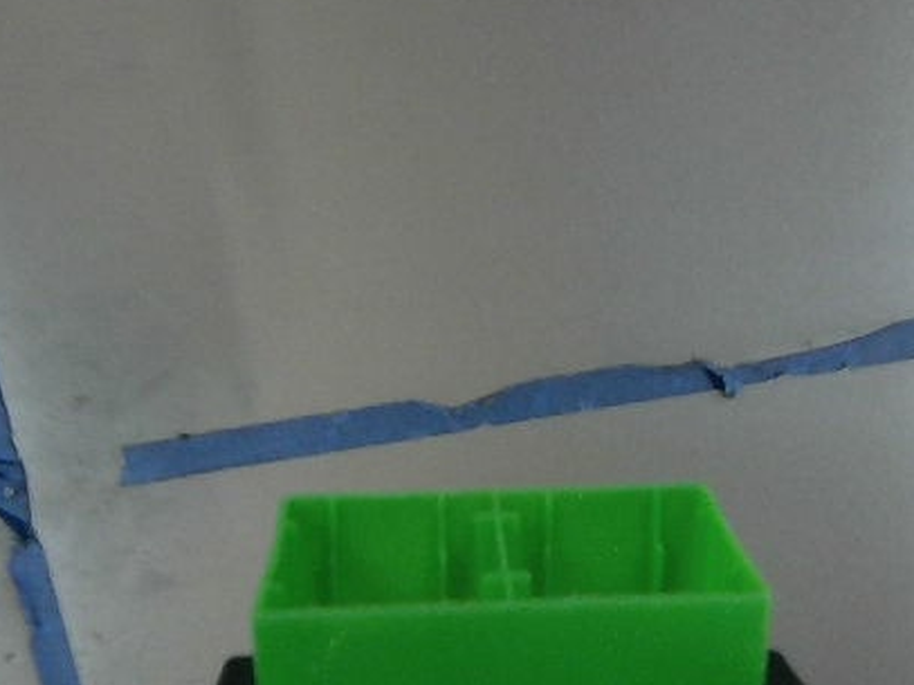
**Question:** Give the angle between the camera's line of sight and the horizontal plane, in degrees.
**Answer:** 74

